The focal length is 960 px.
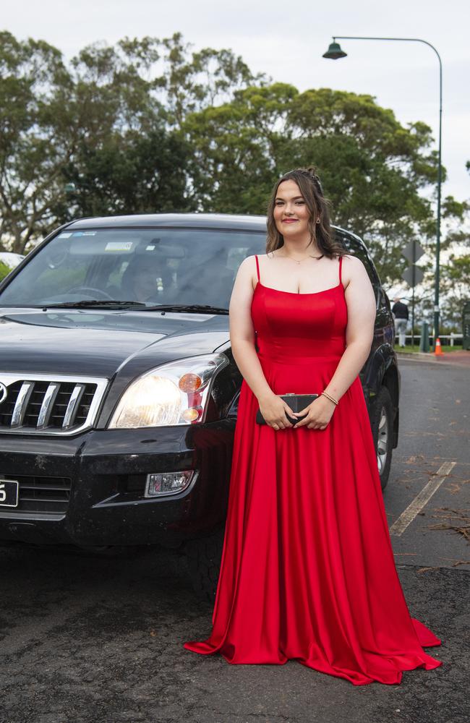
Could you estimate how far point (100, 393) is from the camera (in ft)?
12.0

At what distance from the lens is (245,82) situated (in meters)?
50.3

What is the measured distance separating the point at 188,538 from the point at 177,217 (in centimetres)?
242

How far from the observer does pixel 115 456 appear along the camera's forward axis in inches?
140

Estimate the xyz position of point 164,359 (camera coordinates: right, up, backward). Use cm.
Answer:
(-28, 1, -381)

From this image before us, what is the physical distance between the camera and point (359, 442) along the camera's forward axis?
147 inches

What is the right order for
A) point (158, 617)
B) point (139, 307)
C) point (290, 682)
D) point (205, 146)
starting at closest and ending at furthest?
1. point (290, 682)
2. point (158, 617)
3. point (139, 307)
4. point (205, 146)

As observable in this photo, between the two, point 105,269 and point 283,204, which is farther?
point 105,269

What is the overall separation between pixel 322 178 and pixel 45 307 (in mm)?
31862

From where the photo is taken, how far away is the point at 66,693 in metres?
3.23

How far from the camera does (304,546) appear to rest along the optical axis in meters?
3.63

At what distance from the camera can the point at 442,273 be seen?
166 feet

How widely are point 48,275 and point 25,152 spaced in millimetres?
40726

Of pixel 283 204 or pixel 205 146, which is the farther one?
pixel 205 146

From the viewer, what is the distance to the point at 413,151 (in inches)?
1797

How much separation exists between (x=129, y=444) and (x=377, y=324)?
2880mm

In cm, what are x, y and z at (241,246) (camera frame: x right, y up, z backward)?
(4, 63, -521)

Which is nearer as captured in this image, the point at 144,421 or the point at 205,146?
the point at 144,421

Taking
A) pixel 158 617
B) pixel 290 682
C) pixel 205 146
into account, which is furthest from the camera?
pixel 205 146

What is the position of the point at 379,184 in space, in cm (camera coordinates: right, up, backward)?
(542, 665, -3600)

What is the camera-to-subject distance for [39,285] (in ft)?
17.4

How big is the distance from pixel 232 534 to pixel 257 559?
176mm

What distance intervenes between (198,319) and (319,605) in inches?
61.2
